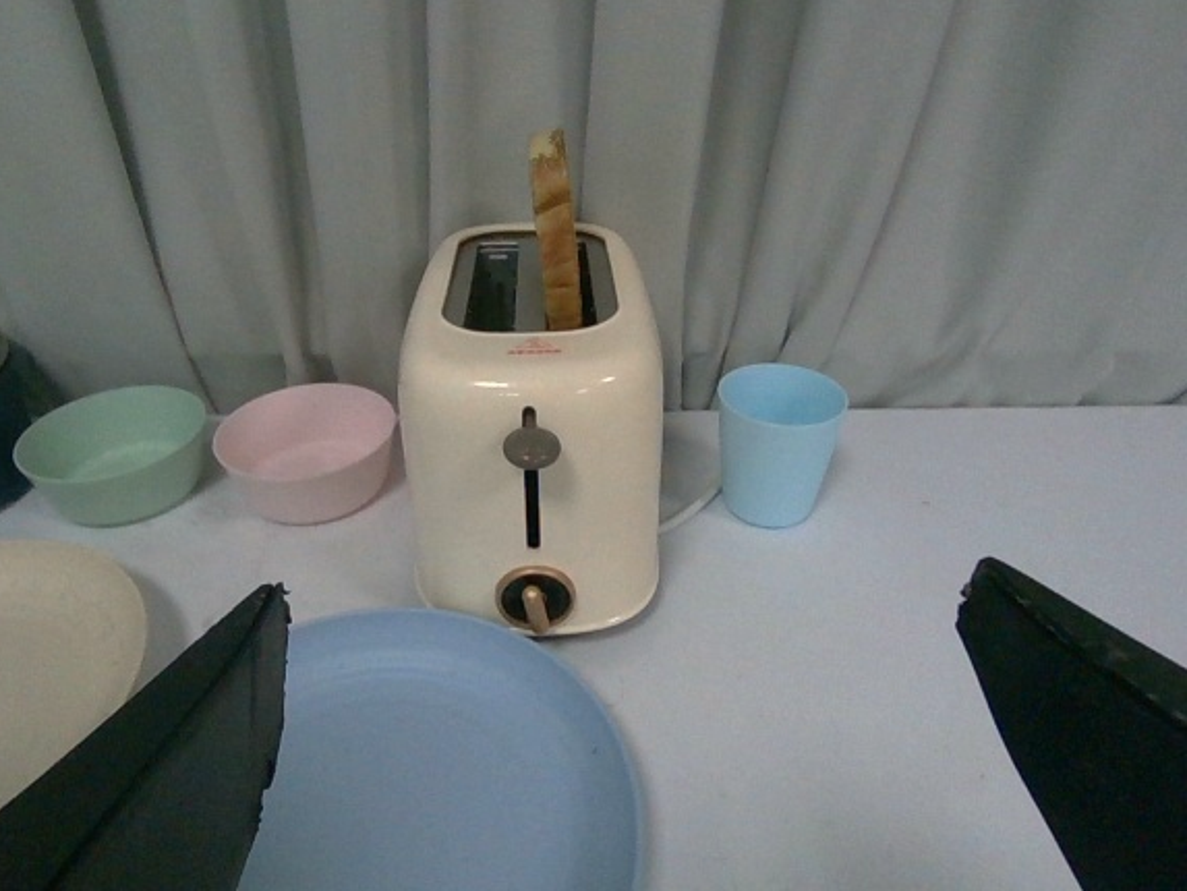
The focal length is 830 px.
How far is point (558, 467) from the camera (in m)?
0.373
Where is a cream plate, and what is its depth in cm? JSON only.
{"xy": [1, 647], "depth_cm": 43.0}
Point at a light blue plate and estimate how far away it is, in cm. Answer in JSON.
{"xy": [452, 761], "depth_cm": 36.9}
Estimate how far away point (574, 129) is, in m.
0.503
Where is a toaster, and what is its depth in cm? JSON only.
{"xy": [531, 425], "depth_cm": 35.8}
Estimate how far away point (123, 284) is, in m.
0.556
